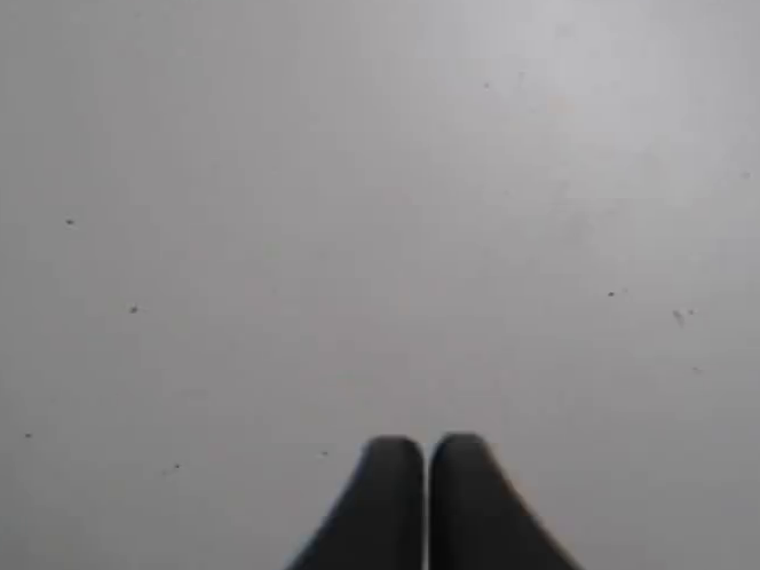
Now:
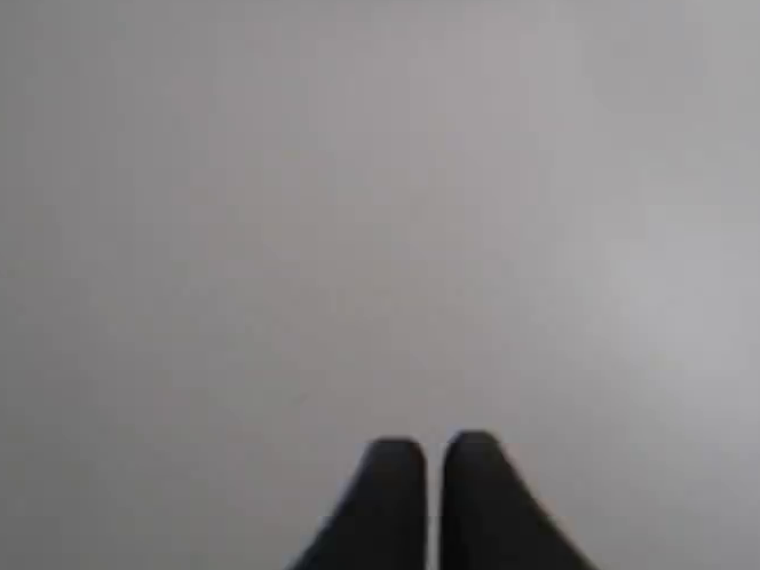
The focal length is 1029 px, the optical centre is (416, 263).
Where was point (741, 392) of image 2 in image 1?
[482, 228]
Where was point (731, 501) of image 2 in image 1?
[471, 333]
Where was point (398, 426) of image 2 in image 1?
[151, 286]
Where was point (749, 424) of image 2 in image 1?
[489, 259]
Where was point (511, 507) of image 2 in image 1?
on the gripper
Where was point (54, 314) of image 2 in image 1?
out of view
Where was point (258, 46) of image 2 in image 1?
out of view
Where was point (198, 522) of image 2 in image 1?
out of view
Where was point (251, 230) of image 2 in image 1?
out of view
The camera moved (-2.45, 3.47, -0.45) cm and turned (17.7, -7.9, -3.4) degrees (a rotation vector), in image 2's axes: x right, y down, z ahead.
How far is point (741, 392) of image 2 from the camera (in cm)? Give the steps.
Same point in image 1: (482, 228)
Lens distortion: small
Corrected for the turn = (482, 228) rotated by (-17.7, 7.9, 3.4) degrees = (625, 565)
Parallax in y = 565 - 392 = 173 px
Pixels from centre = 565 - 263 = 302 px
Depth = (focal length × move down - pixels from centre × move ahead) / parallax = (1029 × 3.47 - 302 × (-0.45)) / 173 = (3570.63 - (-135.9)) / 173 = 3706.53 / 173 = 21.4 cm
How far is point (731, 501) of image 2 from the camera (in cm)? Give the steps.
Same point in image 1: (471, 333)
Lens distortion: small
Corrected for the turn = (471, 333) rotated by (-17.7, 7.9, 3.4) degrees = (611, 683)
Parallax in y = 683 - 501 = 182 px
Pixels from centre = 683 - 263 = 420 px
Depth = (focal length × move down - pixels from centre × move ahead) / parallax = (1029 × 3.47 - 420 × (-0.45)) / 182 = (3570.63 - (-189)) / 182 = 3759.63 / 182 = 20.7 cm
